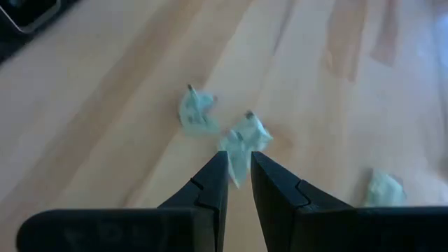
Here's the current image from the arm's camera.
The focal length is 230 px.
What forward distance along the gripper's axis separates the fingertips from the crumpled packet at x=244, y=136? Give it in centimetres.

6.8

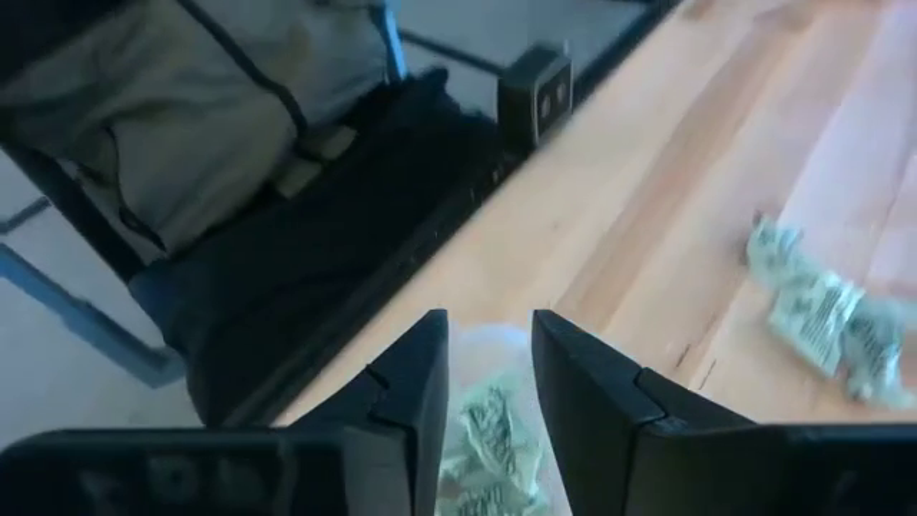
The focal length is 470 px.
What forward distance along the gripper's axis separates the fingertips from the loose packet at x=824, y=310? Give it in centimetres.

9.8

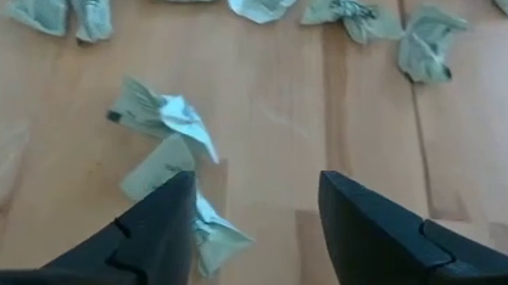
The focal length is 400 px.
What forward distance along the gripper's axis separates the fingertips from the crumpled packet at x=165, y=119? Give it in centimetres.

5.3

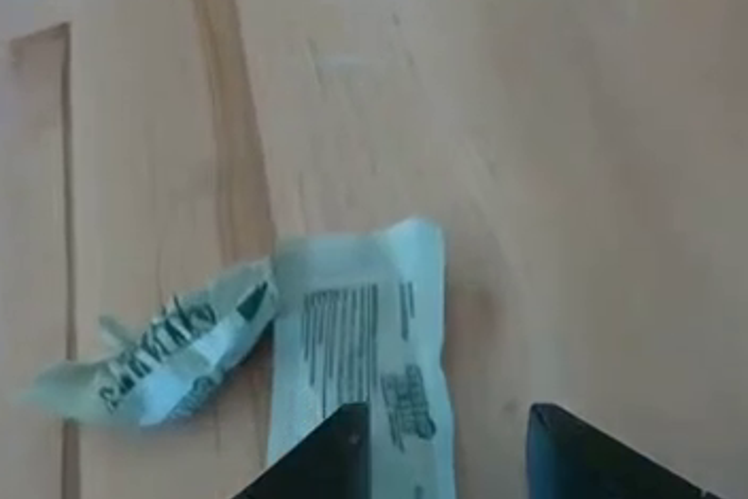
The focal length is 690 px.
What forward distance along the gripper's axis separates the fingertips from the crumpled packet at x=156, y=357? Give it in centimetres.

1.2

